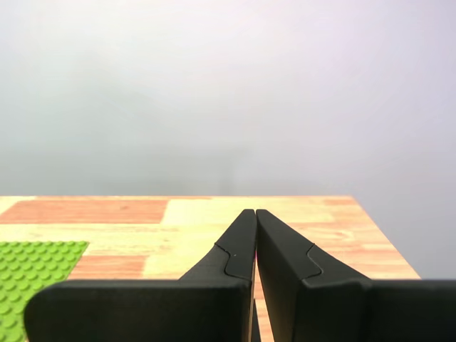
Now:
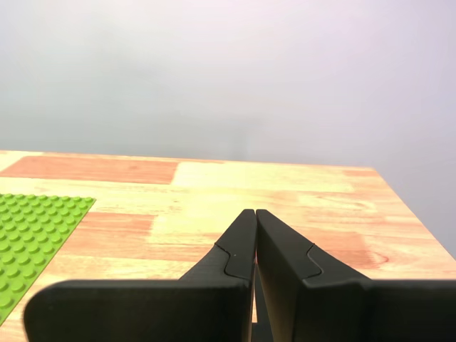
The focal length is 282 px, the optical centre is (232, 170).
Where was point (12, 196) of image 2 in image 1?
[7, 244]
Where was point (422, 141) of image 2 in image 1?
[401, 162]
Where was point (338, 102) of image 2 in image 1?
[319, 130]
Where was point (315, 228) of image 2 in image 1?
hidden
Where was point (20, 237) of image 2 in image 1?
[16, 286]
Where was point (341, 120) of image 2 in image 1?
[323, 146]
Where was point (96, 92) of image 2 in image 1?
[86, 129]
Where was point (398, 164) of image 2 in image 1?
[381, 185]
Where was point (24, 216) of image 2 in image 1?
[19, 264]
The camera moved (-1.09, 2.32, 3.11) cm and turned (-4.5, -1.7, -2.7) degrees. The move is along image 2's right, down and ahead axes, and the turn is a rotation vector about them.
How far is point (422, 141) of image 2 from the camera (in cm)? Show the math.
Same point in image 1: (401, 162)
Lens distortion: small
Without the rotation = (401, 162) rotated by (4.5, 1.7, 2.7) degrees = (414, 148)
Disparity in x = 414 − 422 = -8 px, too small to triangulate
Estimated depth ≈ 102.9 cm
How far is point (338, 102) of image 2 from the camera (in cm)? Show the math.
Same point in image 1: (319, 130)
Lens distortion: small
Without the rotation = (319, 130) rotated by (4.5, 1.7, 2.7) degrees = (332, 111)
Disparity in y = 111 − 102 = 9 px, too small to triangulate
Estimated depth ≈ 97.7 cm
